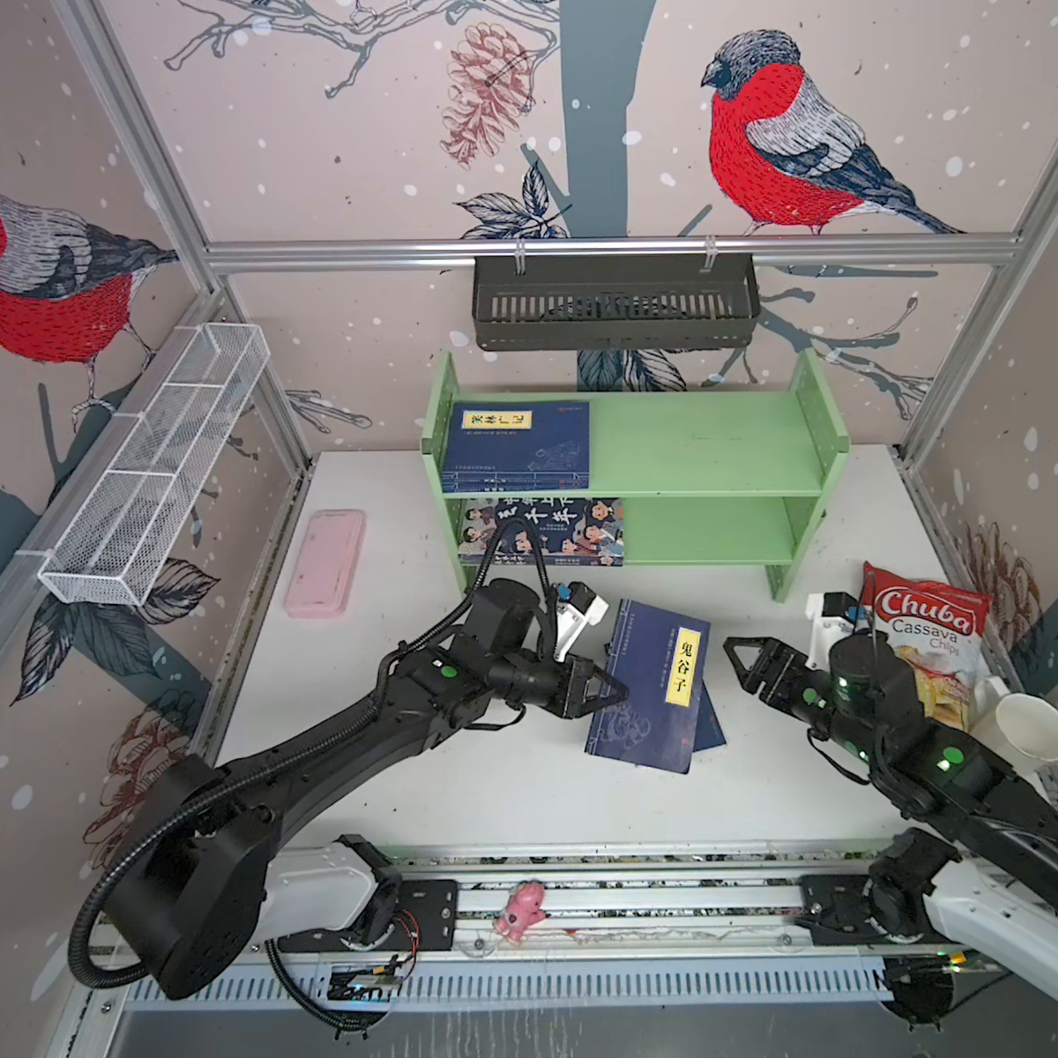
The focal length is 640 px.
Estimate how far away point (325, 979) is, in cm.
71.1
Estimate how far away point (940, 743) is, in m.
0.570
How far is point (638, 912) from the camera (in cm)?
75.9
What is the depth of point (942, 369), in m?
1.122
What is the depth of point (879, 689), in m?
0.564
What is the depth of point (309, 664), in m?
0.956
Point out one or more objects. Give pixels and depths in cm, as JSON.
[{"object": "aluminium mounting rail", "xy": [729, 905], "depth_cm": 76.0}, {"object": "pink pencil case", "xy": [331, 544], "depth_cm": 107.1}, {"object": "black hanging wire basket", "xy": [542, 303], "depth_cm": 107.7}, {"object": "pink pig toy", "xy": [525, 909], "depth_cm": 73.3}]
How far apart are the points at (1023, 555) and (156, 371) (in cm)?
125.3
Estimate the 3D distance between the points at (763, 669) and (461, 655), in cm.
32.2
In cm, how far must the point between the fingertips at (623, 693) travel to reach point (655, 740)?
6.4
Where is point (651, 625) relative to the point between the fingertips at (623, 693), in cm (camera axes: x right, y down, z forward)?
3.4, -7.9, 0.9
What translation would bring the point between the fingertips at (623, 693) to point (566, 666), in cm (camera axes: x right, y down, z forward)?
-6.8, -4.9, -6.6
